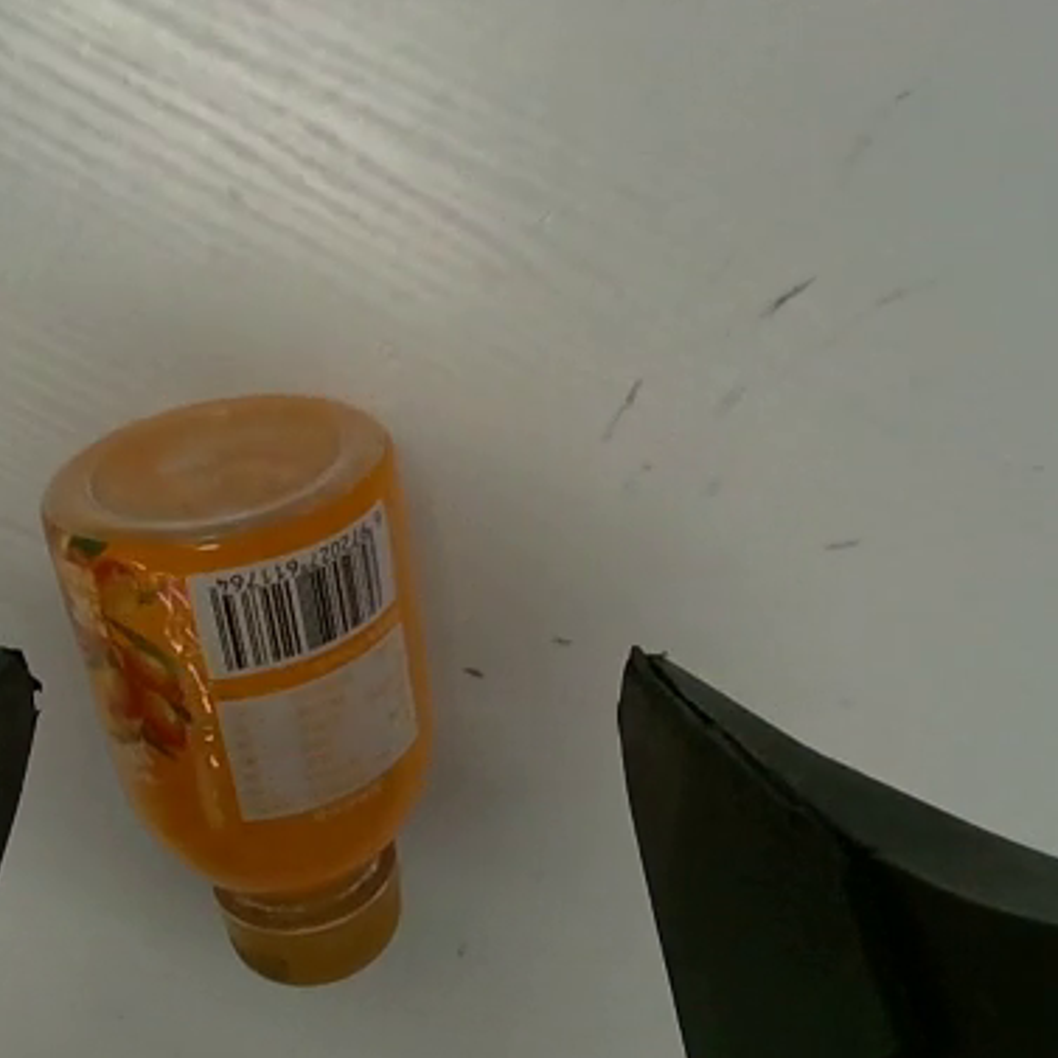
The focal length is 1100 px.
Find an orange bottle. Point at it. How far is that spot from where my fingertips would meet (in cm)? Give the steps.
Where the fingertips would meet: at (324, 672), depth ≈ 14.9 cm
Orange bottle: at (223, 534), depth ≈ 17.2 cm
Forward = object depth − fingertip depth = 17.2 − 14.9 = 2.3 cm
Right of the fingertips ≈ -1.7 cm
Down from the fingertips ≈ -1.9 cm
Distance = √(forward² + right² + down²) = √(2.3² + (-1.7)² + (-1.9)²) = 3.4 cm
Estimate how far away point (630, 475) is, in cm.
25.1
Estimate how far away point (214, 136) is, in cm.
22.5
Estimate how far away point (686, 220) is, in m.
0.238
